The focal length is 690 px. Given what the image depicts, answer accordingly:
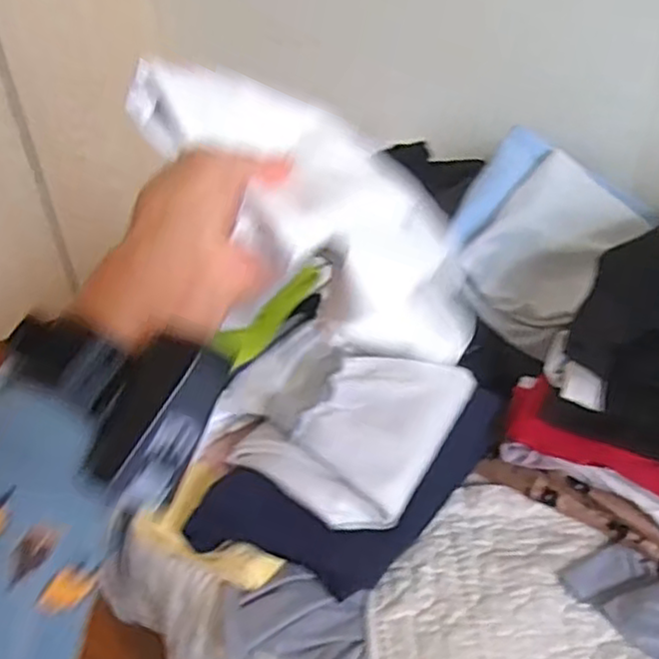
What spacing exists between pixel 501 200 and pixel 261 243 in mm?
518

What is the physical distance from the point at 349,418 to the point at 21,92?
1212 millimetres

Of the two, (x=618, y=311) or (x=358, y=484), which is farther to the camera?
(x=358, y=484)

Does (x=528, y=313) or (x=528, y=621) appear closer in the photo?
(x=528, y=621)

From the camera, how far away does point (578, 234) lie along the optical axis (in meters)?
0.80

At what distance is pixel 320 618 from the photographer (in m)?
0.61

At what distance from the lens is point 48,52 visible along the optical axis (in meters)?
1.51

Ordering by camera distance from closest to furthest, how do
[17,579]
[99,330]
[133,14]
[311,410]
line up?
[17,579]
[99,330]
[311,410]
[133,14]

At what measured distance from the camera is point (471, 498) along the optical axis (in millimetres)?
729

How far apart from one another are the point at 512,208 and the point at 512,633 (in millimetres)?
457

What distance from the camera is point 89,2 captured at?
4.986 ft

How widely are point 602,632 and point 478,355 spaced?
0.35m

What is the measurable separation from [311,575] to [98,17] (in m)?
1.34

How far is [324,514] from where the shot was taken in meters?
0.65

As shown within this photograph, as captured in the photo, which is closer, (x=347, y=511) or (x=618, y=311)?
(x=618, y=311)

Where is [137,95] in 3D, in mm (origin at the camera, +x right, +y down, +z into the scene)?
(-99, -120, 375)

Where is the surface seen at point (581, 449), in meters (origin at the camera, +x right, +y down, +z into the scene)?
(0.245, 0.117, 0.649)

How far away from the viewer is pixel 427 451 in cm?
68.0

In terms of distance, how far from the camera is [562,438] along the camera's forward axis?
65.8 cm

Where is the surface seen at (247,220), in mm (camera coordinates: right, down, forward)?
(-42, -55, 364)

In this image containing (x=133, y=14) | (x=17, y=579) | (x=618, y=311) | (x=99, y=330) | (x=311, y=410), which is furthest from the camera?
(x=133, y=14)

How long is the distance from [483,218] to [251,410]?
0.35m

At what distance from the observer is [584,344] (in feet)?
1.89
